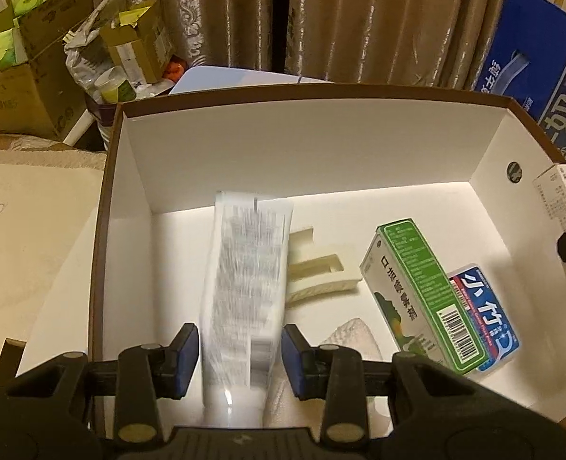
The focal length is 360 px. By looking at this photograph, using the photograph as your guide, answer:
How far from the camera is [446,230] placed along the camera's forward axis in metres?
0.318

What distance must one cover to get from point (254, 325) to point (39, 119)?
0.945 meters

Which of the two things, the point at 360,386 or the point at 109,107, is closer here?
the point at 360,386

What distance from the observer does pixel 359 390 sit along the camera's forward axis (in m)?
0.077

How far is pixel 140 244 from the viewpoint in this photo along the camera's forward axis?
0.230 meters

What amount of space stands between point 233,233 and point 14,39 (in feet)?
2.708

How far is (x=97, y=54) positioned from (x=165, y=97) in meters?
0.774

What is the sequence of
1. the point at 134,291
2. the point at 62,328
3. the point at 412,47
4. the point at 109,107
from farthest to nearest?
the point at 412,47, the point at 109,107, the point at 62,328, the point at 134,291

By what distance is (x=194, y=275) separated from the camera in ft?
0.876

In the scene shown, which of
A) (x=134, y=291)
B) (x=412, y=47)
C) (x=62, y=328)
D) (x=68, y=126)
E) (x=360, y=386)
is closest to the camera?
(x=360, y=386)

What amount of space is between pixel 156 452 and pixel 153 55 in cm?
93.1

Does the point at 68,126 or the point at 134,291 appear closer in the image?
the point at 134,291

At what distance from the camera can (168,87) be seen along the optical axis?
839 millimetres

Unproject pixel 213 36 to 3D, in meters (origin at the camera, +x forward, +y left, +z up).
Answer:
(1.304, 0.267, 0.808)

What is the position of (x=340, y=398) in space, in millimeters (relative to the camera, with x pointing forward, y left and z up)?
(74, -14, -38)

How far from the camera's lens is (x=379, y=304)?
0.848 feet

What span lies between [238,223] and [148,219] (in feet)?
0.410

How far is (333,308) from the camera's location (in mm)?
260

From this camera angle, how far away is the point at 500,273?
0.294 metres

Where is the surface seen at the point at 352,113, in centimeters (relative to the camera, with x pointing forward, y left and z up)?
(25.6, -5.4, 8.7)

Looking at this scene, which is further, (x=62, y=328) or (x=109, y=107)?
(x=109, y=107)

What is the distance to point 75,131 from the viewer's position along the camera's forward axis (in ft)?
2.854

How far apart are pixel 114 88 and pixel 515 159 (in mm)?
839
